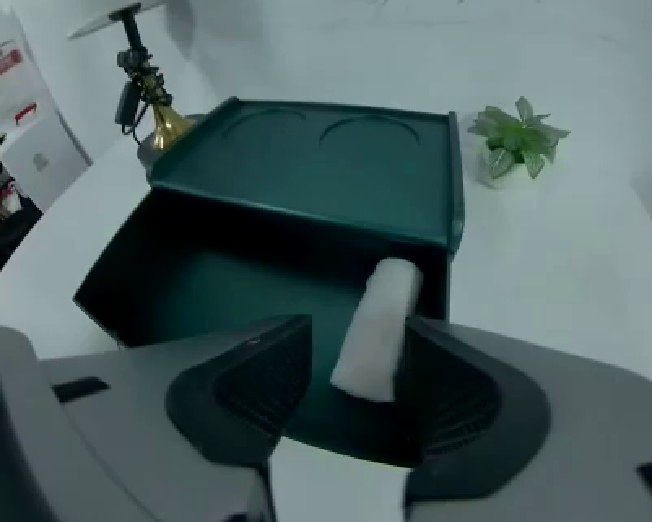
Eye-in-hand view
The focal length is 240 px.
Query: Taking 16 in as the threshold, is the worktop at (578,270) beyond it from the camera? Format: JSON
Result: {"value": false}
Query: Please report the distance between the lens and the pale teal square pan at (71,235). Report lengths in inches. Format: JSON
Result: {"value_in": null}
